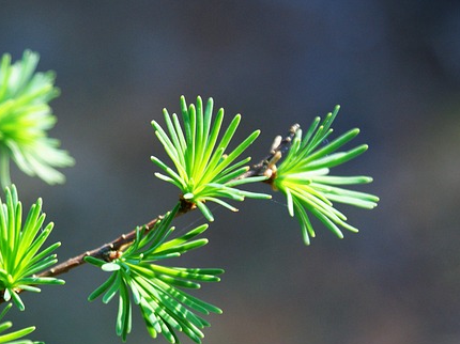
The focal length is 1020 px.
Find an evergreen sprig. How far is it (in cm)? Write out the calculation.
Pixel: (157, 283)
Edges: (136, 231), (197, 342)
Span in the image = sqrt((197 - 136)**2 + (342 - 231)**2) = 127 px
Real span ~ 2.8 cm
Distance from the camera = focal length * real span / span in the image = 1020 * 2.8 / 127 = 22.5 cm
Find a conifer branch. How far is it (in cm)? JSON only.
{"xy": [71, 264], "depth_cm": 22.5}
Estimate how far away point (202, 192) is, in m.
0.224
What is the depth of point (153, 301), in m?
0.226
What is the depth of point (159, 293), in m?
0.227
